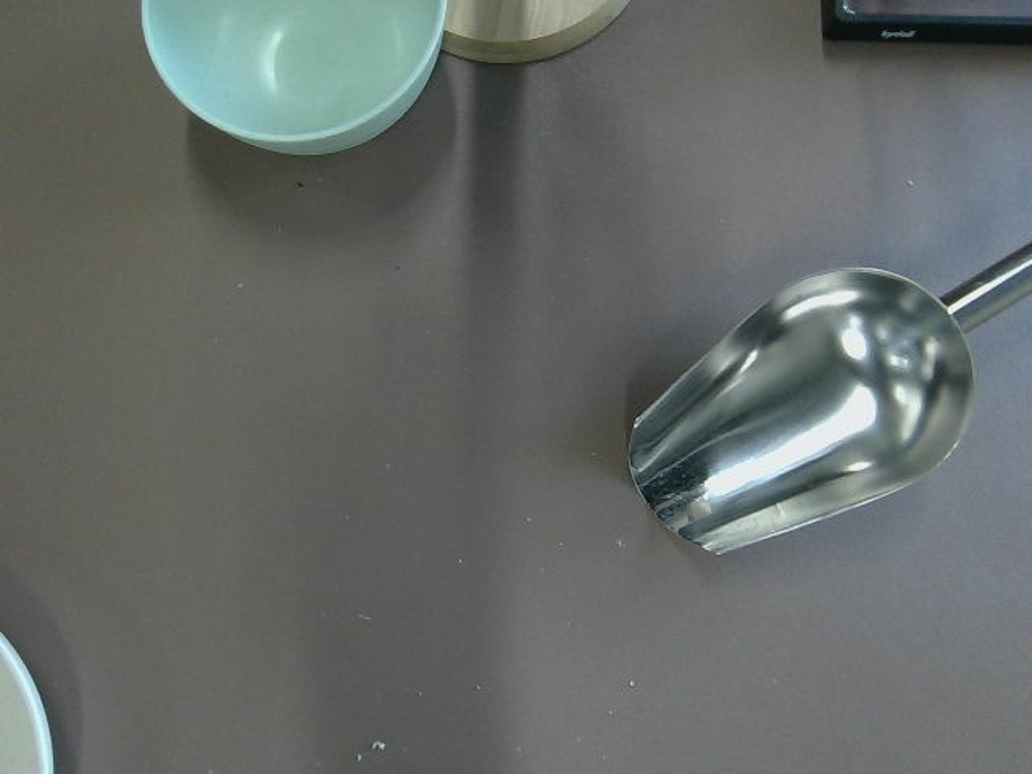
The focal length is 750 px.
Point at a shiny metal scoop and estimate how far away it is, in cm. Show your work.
Pixel: (836, 395)
Edges: (801, 282), (882, 493)
Apparent size = √((882 − 801)² + (493 − 282)²) = 226 px
Real size ≈ 9.7 cm
Distance = focal length × real size ÷ apparent size = 750 × 9.7 ÷ 226 = 32.2 cm
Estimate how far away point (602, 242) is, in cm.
36.4
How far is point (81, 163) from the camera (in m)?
0.38
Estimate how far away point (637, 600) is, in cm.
34.4
